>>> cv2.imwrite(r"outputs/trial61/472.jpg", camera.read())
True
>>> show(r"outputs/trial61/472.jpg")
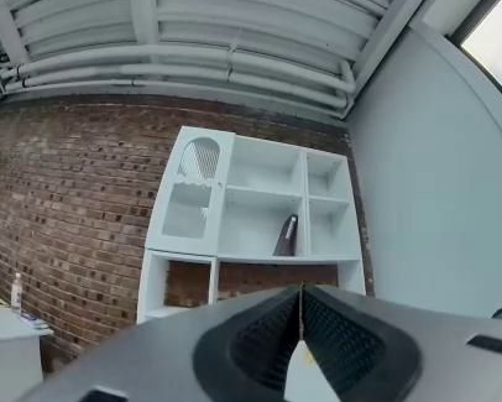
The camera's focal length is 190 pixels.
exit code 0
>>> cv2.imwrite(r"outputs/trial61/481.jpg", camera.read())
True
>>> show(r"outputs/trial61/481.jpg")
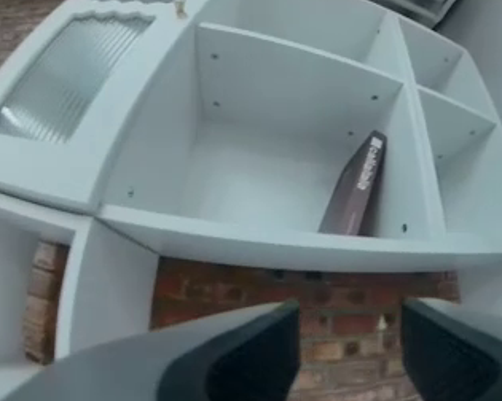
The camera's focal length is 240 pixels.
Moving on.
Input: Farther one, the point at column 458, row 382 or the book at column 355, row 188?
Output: book at column 355, row 188
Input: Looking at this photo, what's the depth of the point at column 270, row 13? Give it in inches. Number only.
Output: 22.6
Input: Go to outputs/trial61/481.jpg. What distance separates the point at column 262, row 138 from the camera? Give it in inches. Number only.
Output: 22.8
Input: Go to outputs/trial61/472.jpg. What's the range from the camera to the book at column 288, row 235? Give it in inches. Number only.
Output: 36.1
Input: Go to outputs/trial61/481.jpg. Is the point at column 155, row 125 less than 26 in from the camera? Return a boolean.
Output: true
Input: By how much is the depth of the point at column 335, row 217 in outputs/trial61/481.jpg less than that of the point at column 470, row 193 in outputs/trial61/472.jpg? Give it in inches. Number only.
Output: 3.6
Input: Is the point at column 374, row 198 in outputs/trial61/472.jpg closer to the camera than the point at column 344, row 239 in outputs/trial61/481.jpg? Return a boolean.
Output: false
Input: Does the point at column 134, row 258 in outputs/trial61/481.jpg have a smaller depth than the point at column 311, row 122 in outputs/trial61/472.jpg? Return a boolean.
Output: true
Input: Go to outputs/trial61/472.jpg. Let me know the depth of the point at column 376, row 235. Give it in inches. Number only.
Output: 43.9
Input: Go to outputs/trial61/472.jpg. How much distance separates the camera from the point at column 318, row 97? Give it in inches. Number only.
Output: 51.8
